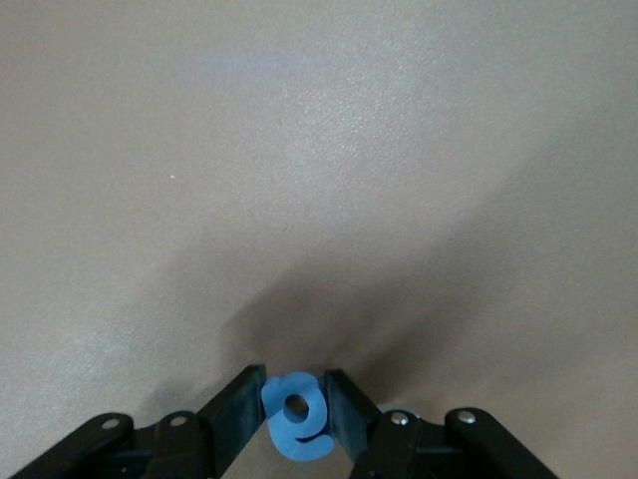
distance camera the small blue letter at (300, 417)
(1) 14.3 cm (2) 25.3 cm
1
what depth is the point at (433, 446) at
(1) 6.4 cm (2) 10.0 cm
2
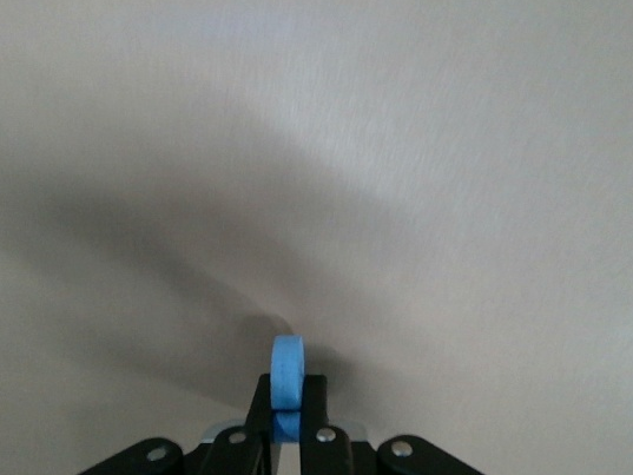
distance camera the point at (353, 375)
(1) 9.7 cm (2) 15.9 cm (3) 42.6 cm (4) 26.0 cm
2
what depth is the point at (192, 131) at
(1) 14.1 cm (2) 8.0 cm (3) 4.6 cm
1
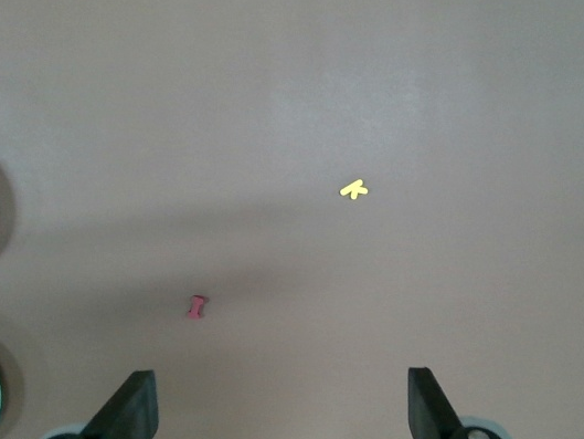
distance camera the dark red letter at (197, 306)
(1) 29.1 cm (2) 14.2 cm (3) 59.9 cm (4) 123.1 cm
3
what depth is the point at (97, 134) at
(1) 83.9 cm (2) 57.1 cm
2
